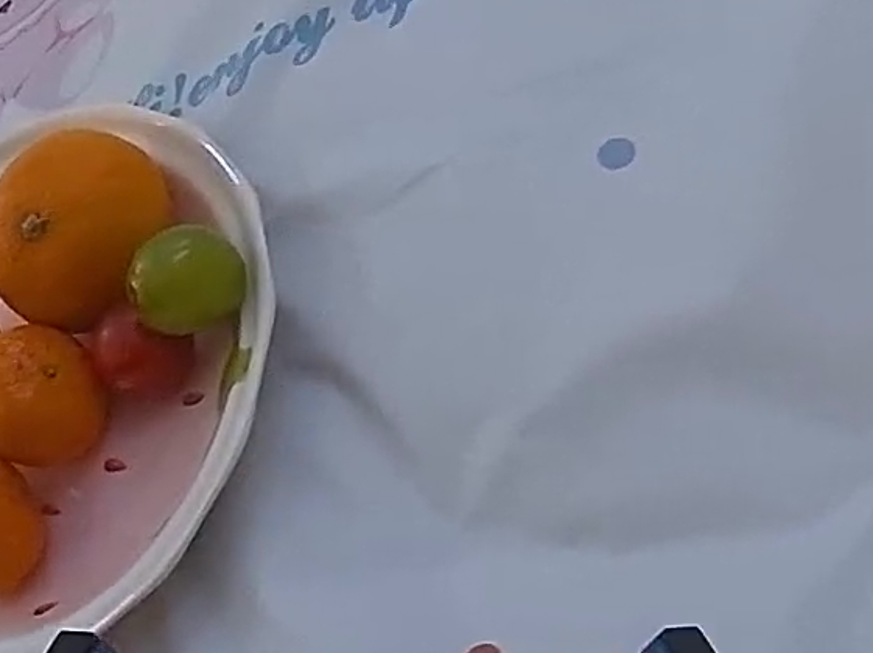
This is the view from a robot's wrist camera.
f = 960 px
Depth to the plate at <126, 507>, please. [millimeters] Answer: About 276 mm.
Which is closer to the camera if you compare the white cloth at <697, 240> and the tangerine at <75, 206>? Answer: The white cloth, by the look of it.
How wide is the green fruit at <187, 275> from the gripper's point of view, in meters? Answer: I'd estimate 0.033 m.
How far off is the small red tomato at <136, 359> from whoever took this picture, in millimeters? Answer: The small red tomato at <136, 359> sits about 270 mm away.
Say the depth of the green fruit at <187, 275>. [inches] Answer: The depth is 10.0 in.
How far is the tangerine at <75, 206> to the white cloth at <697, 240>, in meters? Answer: roughly 0.173 m
